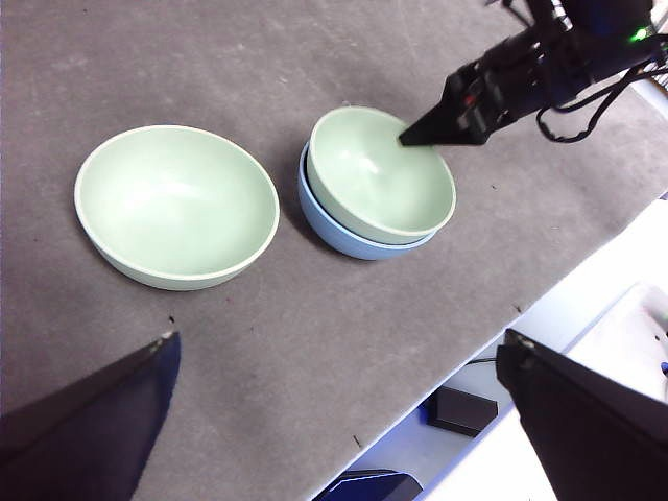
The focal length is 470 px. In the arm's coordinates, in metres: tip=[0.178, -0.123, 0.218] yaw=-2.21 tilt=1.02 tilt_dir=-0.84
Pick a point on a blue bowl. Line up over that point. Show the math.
Blue bowl: pixel (334, 230)
Going straight down, the gripper lands at: (232, 488)
Error right in the image ≈ 0.049 m
Error up in the image ≈ 0.182 m
Image right, in the arm's axes = (cos(yaw), sin(yaw)) = (cos(-2.21), sin(-2.21)) = (-0.597, -0.803)
Image up, in the arm's axes = (-sin(yaw), cos(yaw)) = (0.803, -0.597)
Move = error right × image right + error up × image up = 0.049 × (-0.597, -0.803) + 0.182 × (0.803, -0.597) = (0.117, -0.148) m
Goal = tip + move = (0.178, -0.123) + (0.117, -0.148) = (0.295, -0.271) m
Length of the move = √(0.117² + (-0.148)²) = 0.189 m
Lined up before the move (within 0.02 m)? 0.189 ≥ 0.02, so no
